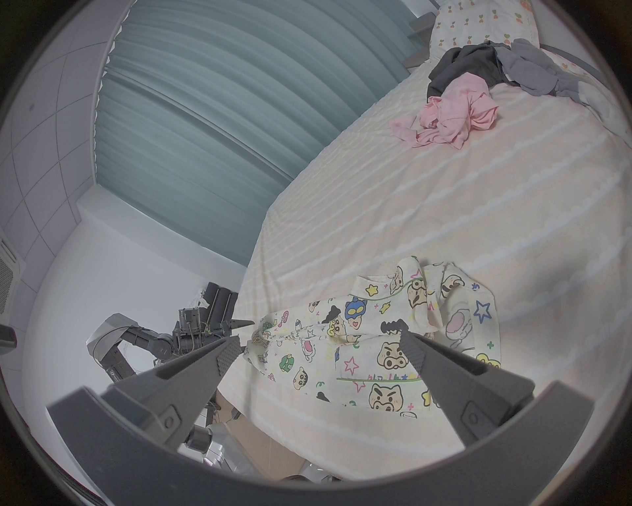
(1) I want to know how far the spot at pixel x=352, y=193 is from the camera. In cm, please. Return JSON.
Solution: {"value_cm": 52}
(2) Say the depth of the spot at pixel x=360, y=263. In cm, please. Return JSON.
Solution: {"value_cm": 36}
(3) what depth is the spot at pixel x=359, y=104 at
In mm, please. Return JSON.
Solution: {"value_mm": 986}
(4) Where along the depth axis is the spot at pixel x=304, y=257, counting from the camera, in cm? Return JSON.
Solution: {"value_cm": 57}
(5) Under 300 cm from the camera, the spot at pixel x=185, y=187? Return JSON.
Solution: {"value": true}
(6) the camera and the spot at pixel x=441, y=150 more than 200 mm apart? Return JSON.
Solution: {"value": true}
